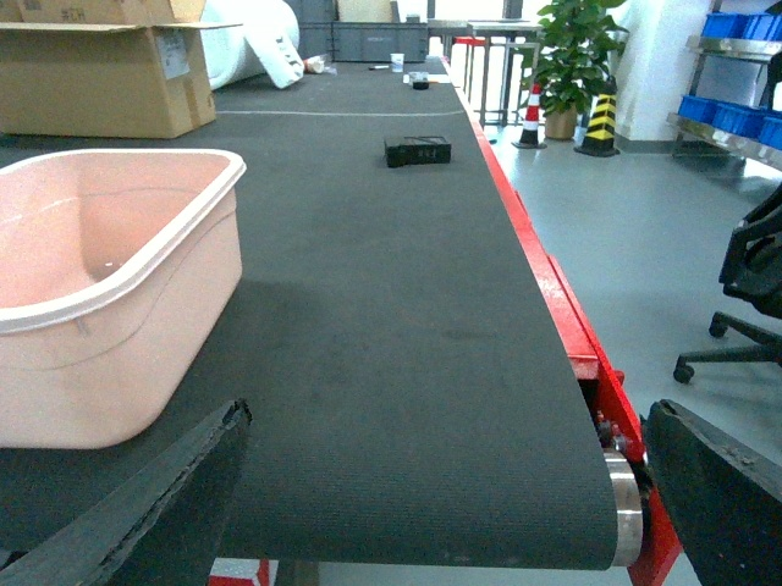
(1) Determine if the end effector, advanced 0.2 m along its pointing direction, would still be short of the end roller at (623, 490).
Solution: no
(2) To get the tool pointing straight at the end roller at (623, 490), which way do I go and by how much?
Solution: right by 0.151 m, down by 0.223 m
